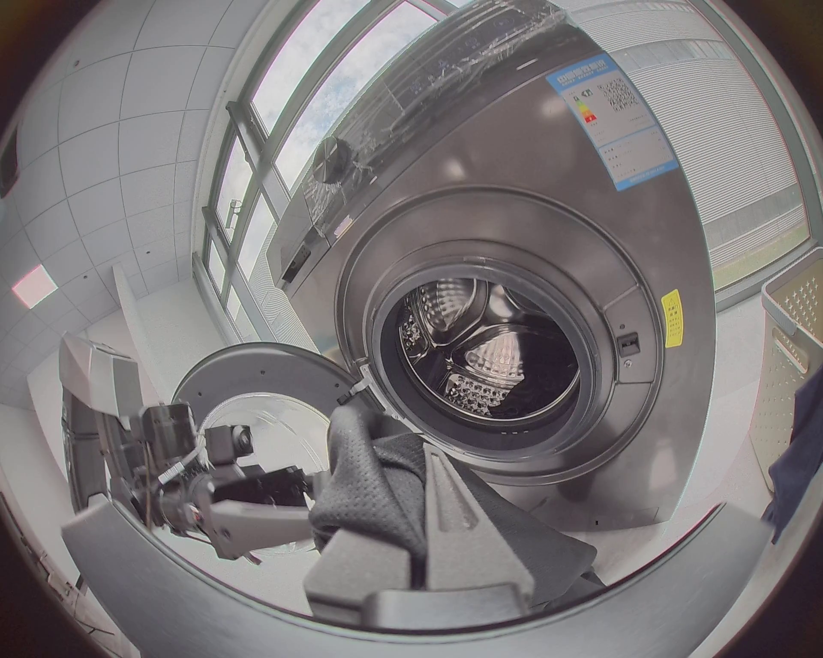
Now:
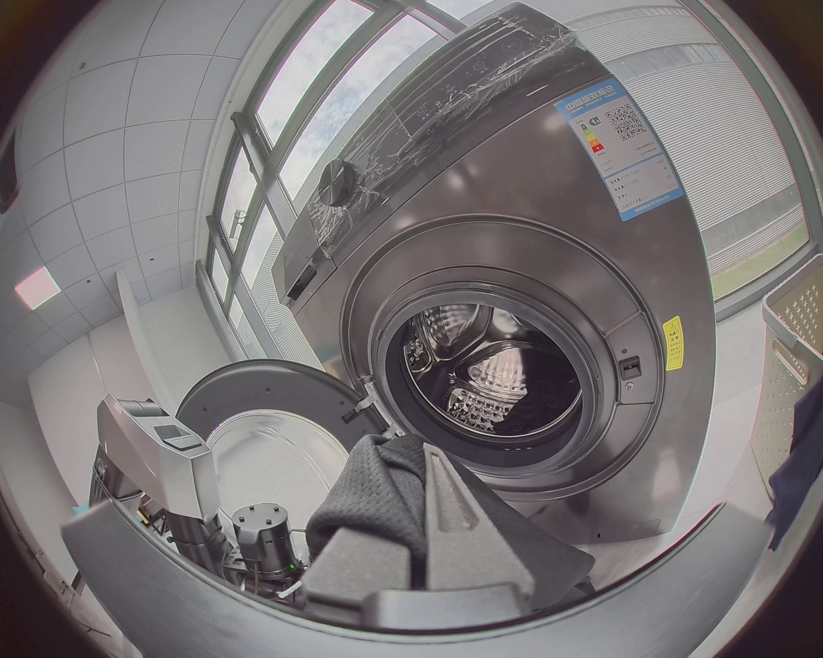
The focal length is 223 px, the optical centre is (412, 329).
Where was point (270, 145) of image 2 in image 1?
[265, 133]
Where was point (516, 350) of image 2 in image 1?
[513, 334]
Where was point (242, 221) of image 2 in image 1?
[238, 211]
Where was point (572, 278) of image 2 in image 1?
[568, 250]
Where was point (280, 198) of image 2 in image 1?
[277, 187]
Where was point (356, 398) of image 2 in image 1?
[352, 380]
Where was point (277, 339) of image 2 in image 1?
[275, 330]
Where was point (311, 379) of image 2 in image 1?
[306, 361]
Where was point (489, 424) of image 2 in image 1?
[486, 409]
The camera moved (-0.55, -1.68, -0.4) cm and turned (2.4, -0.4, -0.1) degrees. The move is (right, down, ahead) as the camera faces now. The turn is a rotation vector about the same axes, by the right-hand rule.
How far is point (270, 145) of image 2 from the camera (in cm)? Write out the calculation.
Match in image 1: (265, 133)
Lens distortion: too large to triangulate
Estimated depth ≈ 124.1 cm
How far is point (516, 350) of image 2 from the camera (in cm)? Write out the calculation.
Match in image 1: (513, 334)
Lens distortion: small
With the camera's turn undone = (513, 334) rotated by (-2.4, 0.4, 0.1) degrees = (515, 344)
Disparity in y = 344 − 350 = -6 px, too small to triangulate
Estimated depth ≈ 52.3 cm
